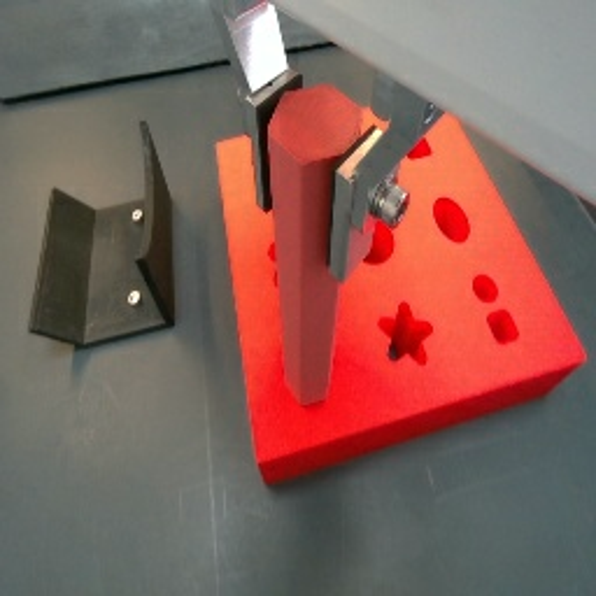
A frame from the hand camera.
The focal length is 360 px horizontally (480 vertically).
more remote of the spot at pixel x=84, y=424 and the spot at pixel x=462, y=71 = spot at pixel x=84, y=424
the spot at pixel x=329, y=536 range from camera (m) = 0.247
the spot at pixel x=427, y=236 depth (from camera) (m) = 0.288
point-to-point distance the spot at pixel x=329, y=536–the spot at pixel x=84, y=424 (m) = 0.198
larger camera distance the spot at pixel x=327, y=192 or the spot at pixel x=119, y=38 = spot at pixel x=119, y=38
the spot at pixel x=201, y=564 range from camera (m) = 0.242
